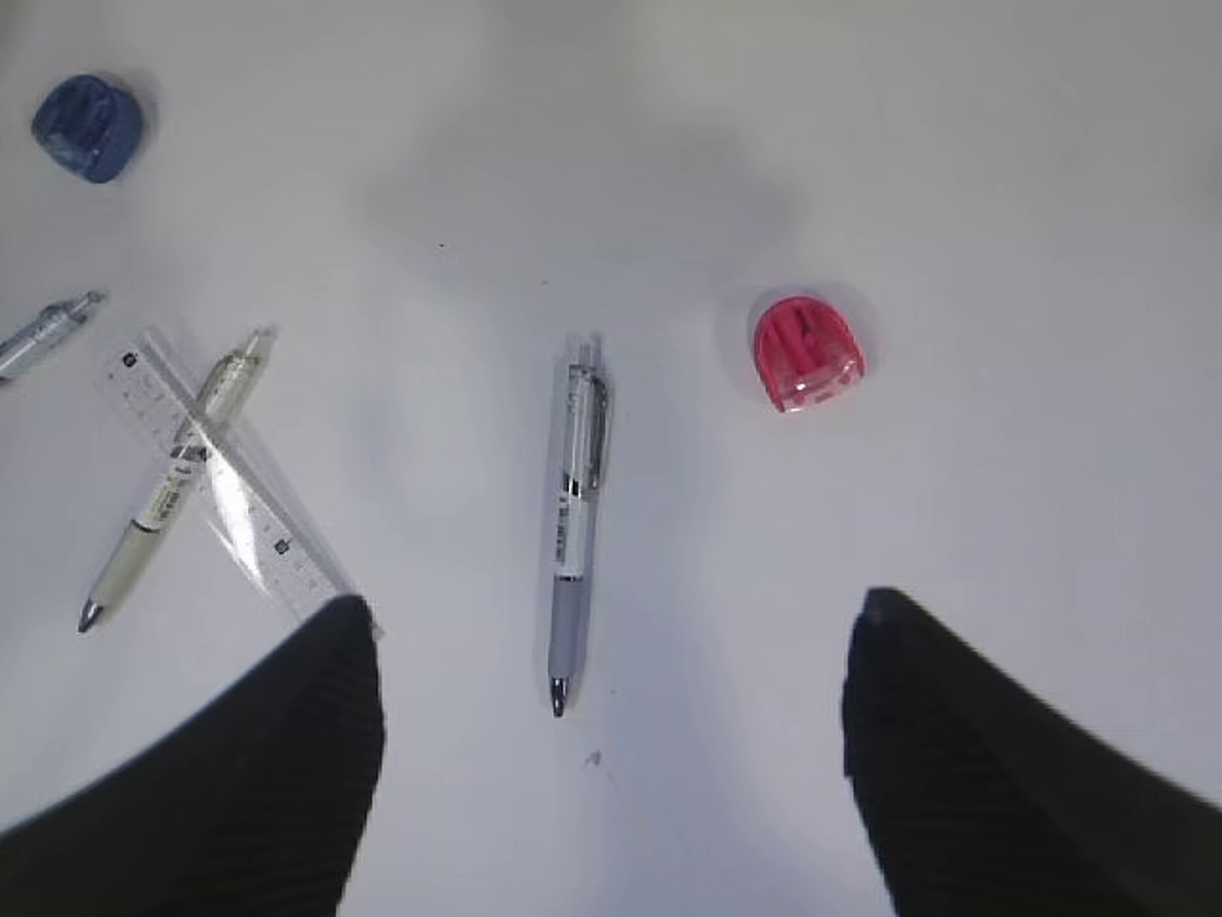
The width across the red sharpener works out to 3.6 centimeters.
From where the picture was taken, the pen near (231,381) is about 39.5 centimeters away.
The photo places the red sharpener at a depth of 35.2 centimeters.
